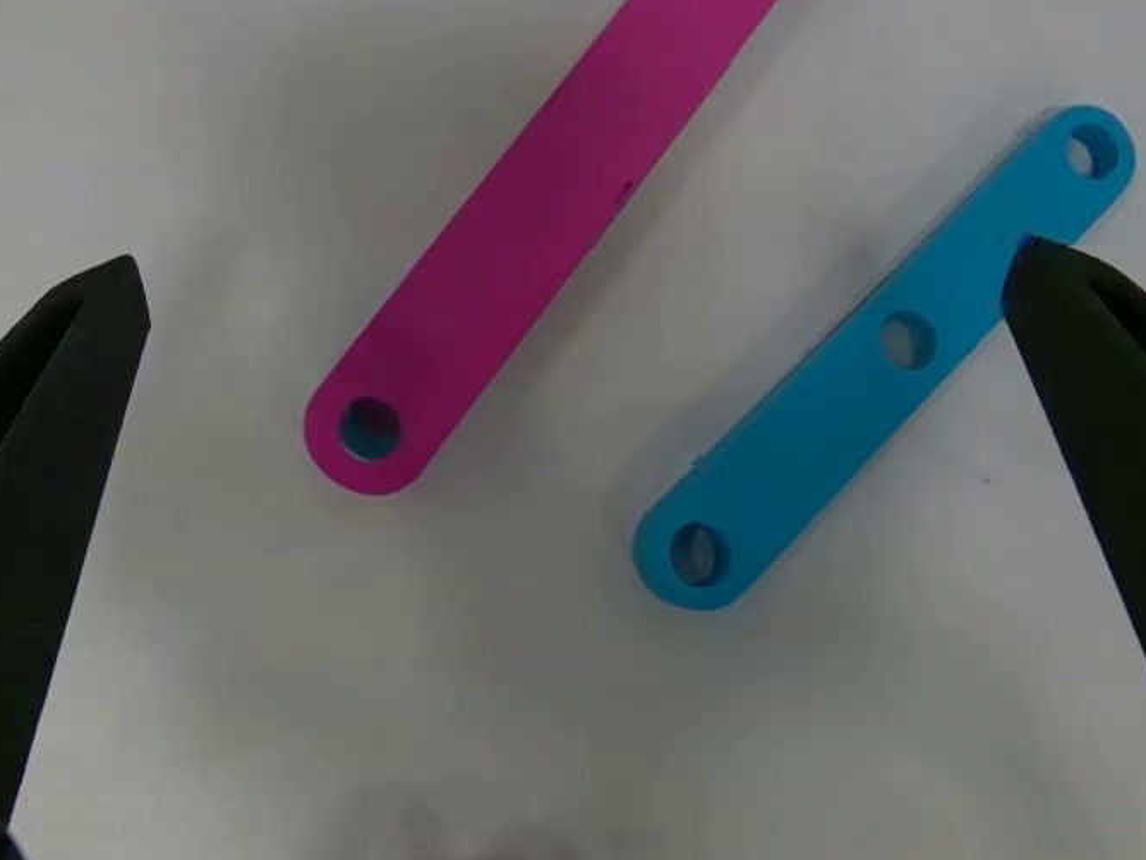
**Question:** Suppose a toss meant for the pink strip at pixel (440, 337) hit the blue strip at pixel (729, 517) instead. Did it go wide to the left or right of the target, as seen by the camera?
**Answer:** right

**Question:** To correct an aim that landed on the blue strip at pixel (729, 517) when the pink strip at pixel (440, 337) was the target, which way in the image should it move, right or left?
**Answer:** left

